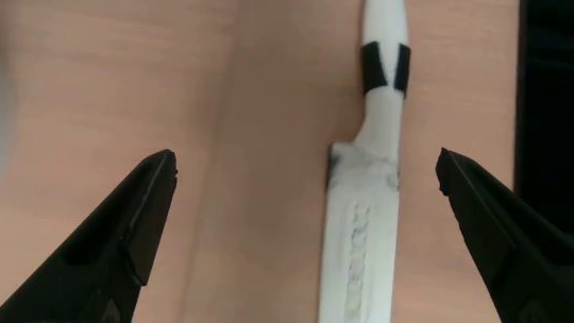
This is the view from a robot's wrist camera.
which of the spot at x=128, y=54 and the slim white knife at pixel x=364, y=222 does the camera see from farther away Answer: My answer is the spot at x=128, y=54.
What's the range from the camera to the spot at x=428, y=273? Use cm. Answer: It's roughly 23.4 centimeters from the lens.
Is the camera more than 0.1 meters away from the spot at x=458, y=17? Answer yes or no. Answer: Yes.
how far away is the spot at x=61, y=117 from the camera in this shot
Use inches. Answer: The camera is 9.7 inches from the spot at x=61, y=117.
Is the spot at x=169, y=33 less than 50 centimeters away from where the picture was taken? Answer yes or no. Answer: Yes.
